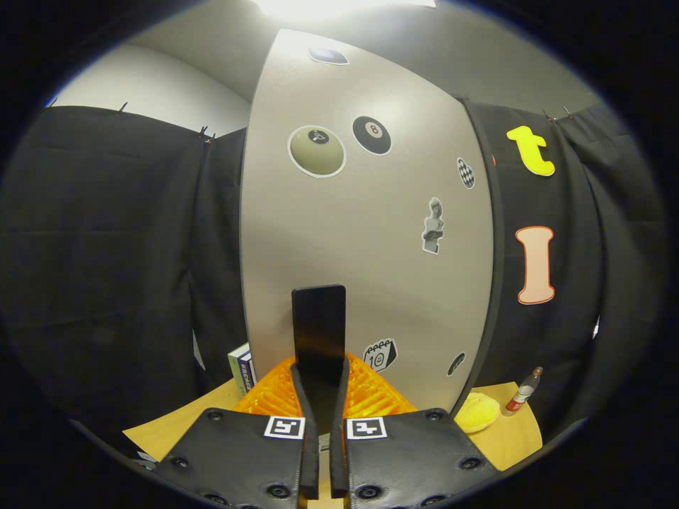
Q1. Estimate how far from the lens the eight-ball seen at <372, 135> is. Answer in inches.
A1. About 6.9 inches

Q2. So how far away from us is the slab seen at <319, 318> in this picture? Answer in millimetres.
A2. About 131 millimetres

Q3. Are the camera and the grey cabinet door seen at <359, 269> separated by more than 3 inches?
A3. Yes

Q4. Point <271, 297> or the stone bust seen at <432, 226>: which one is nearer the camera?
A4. Point <271, 297>

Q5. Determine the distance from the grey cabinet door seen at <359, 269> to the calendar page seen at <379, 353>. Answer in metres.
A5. About 0.088 metres

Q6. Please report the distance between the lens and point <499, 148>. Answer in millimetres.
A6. About 639 millimetres

